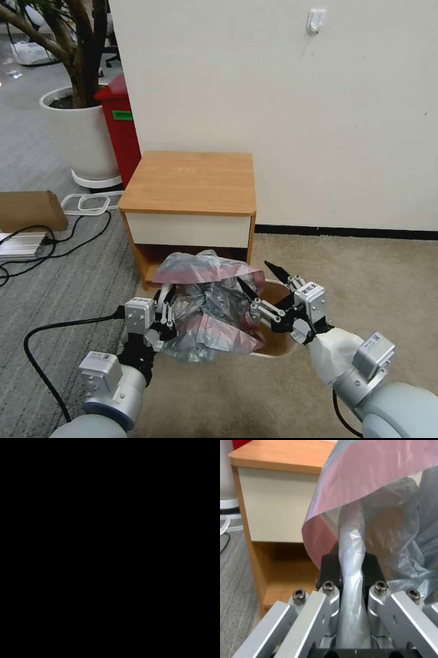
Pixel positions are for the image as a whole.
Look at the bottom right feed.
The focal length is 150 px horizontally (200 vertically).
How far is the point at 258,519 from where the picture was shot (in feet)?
1.239

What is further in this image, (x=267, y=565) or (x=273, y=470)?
(x=267, y=565)

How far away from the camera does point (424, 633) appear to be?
6.0 cm

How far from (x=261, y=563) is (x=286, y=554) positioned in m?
0.211

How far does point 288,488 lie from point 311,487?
2.18 inches

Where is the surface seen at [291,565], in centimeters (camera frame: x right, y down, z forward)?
(-16.5, 5.5, 66.5)

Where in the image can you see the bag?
[357, 531]

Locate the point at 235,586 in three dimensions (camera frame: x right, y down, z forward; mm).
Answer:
(-407, 123, 650)

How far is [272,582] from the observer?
1.939 ft

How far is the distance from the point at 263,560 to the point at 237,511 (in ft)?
2.156

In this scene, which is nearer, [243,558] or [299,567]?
[299,567]

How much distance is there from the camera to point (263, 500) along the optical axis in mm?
357

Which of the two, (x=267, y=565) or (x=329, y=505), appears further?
(x=267, y=565)

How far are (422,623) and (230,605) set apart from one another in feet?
2.274

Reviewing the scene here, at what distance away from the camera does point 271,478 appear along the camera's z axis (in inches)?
13.17

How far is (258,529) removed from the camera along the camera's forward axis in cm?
39.2

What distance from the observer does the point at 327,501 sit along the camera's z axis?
0.355ft

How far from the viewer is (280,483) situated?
0.343 m
